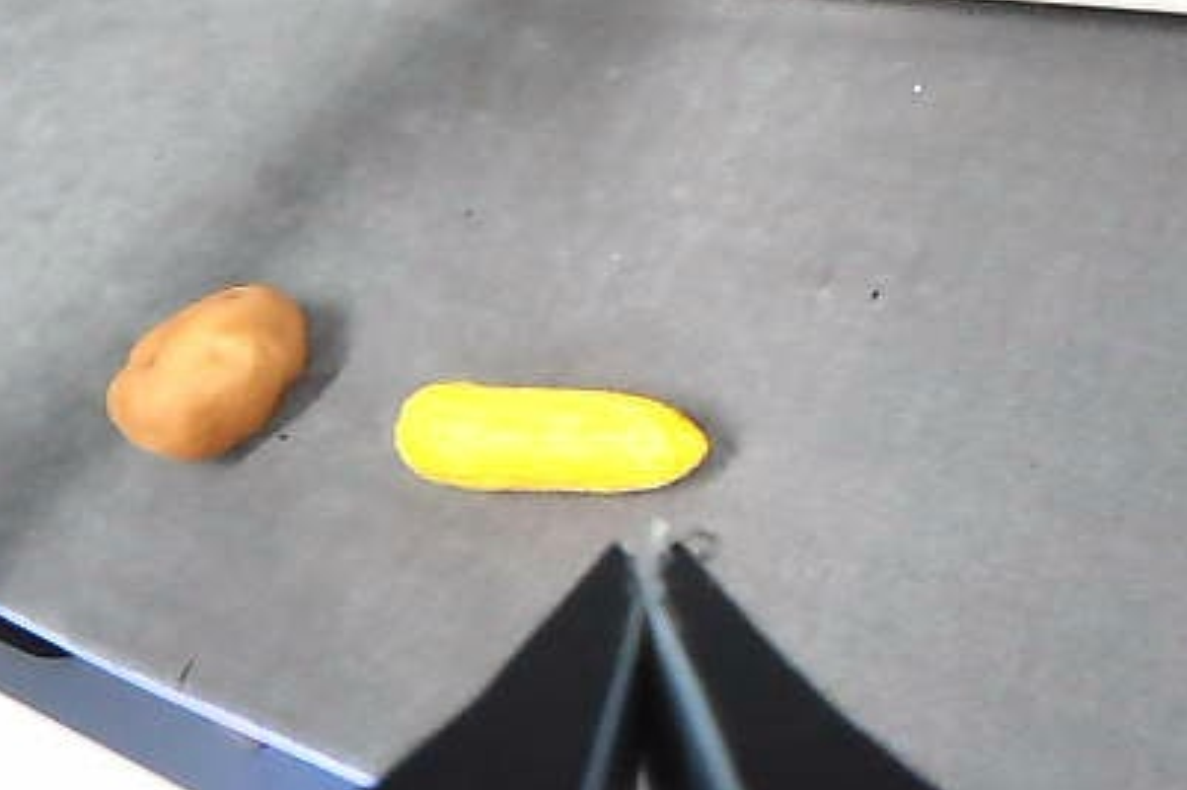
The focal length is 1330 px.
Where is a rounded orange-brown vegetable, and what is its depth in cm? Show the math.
Location: (208, 374)
Edge pixels: (122, 431), (303, 318)
Size in pixels = sqrt((303 - 122)**2 + (431 - 318)**2) = 213 px
True size ~ 9.2 cm
Depth = focal length * true size / size in pixels = 1330 * 9.2 / 213 = 57.4 cm
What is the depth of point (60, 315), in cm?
71.3
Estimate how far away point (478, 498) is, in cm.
56.9
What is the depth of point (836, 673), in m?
0.48
